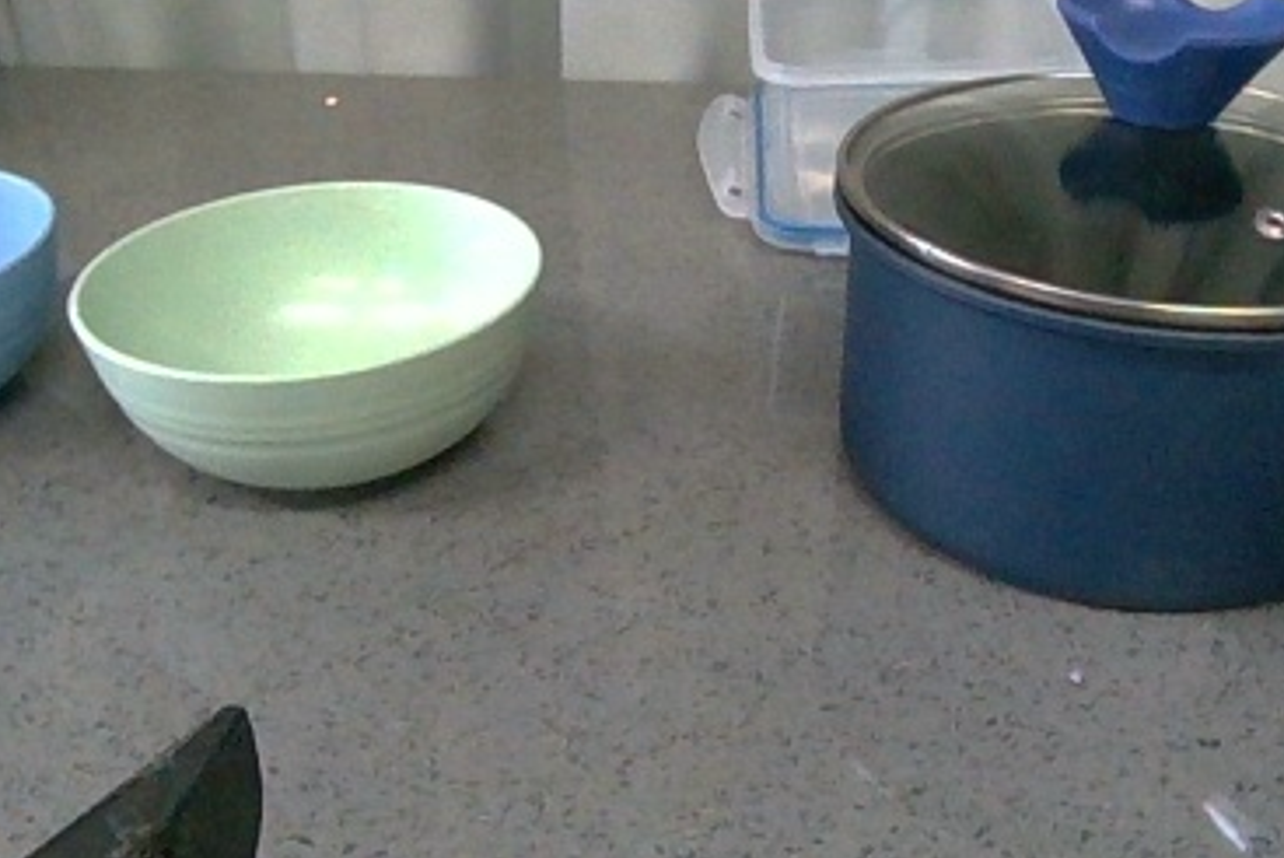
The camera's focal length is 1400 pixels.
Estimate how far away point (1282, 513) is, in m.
0.344
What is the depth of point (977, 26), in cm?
72.3
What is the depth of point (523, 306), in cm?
39.8
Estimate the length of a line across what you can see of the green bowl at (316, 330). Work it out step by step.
Real span ≈ 12.5 cm
Opposite edges: (78, 336), (523, 336)
Span in pixels = 523 − 78 = 445 px
